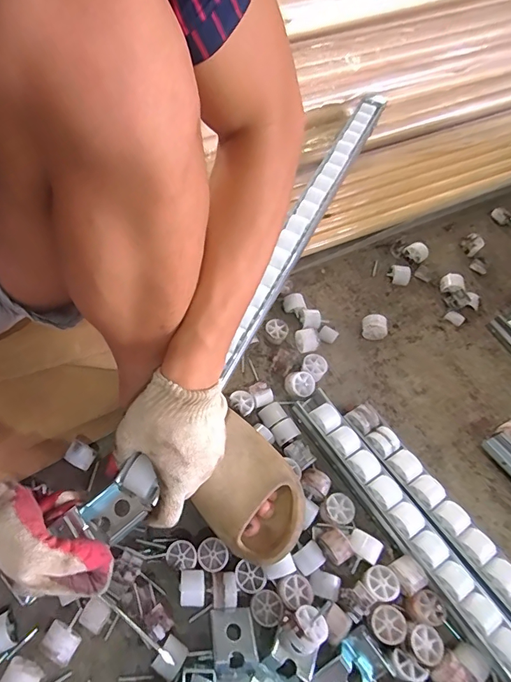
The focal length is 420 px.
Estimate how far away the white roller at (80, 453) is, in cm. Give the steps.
Endpoints: (68, 447), (93, 462)
Actual span: about 3.7 cm
Span in pixels = sqrt((93 - 68)^2 + (462 - 447)^2) = 29 px
Depth = focal length * actual span / span in pixels = 420 * 3.7 / 29 = 53.6 cm
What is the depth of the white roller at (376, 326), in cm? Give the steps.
Endpoints: (374, 313), (374, 341)
Actual span: about 4.2 cm
Span in pixels = 341 - 313 = 28 px
Depth = focal length * actual span / span in pixels = 420 * 4.2 / 28 = 63.0 cm
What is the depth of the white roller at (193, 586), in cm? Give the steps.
Endpoints: (191, 569), (191, 607)
Actual span: about 4.3 cm
Span in pixels = 607 - 569 = 38 px
Depth = focal length * actual span / span in pixels = 420 * 4.3 / 38 = 47.5 cm
